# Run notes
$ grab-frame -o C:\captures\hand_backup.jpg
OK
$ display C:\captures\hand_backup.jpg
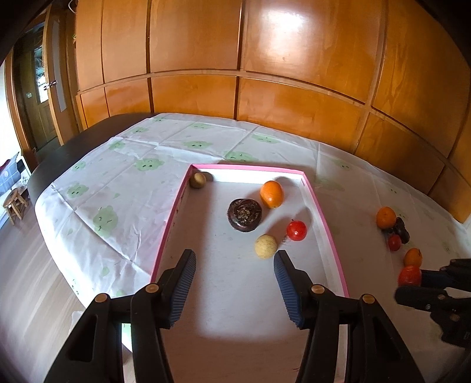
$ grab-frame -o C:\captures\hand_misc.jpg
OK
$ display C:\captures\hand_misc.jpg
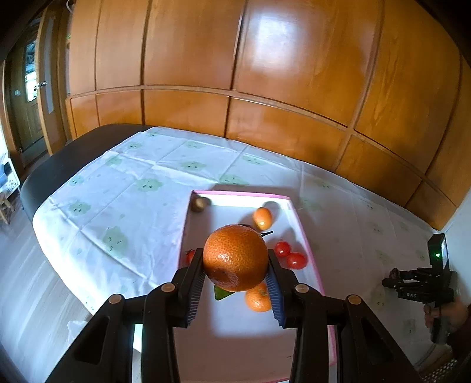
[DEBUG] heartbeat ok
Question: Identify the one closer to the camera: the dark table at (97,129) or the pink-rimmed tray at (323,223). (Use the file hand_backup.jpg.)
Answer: The pink-rimmed tray is in front.

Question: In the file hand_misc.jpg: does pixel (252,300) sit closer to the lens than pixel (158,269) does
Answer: yes

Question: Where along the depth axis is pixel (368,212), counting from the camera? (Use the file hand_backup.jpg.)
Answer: Somewhere near 10.7 inches.

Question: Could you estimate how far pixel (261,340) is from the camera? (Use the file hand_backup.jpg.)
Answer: Its depth is about 5.2 inches.

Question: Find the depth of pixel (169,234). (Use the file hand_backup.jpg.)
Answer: Close to 7.6 inches.

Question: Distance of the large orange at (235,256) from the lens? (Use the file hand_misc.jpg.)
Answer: Roughly 3.7 inches.

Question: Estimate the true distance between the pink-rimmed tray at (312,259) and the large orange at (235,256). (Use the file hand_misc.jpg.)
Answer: ~7.6 inches

